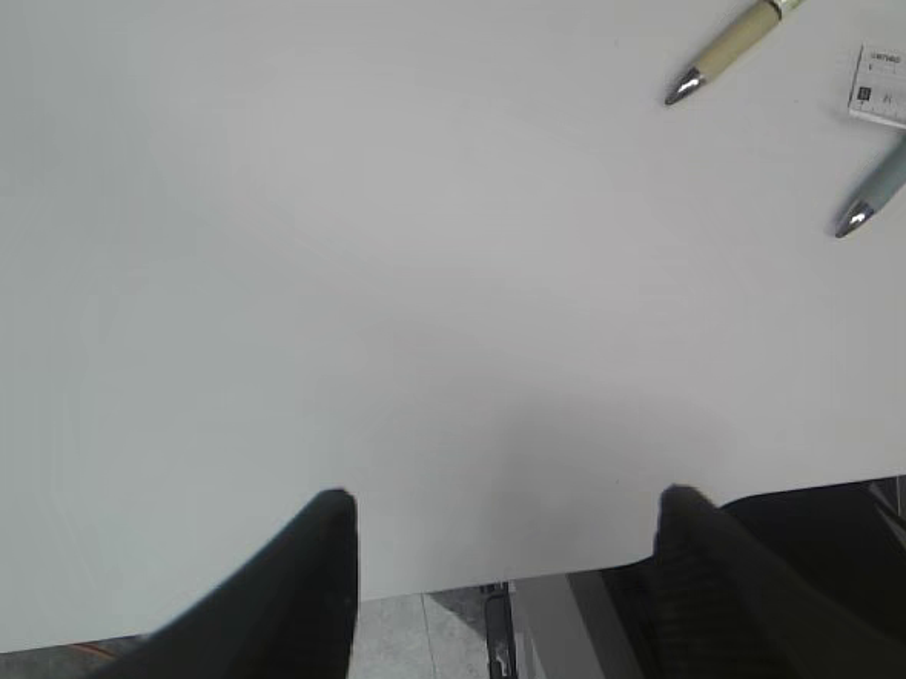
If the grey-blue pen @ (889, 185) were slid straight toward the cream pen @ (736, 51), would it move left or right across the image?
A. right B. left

B

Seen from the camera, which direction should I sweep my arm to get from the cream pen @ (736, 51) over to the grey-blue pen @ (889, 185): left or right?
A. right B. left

A

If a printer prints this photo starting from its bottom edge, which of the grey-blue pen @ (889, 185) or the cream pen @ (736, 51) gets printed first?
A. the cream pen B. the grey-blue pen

B

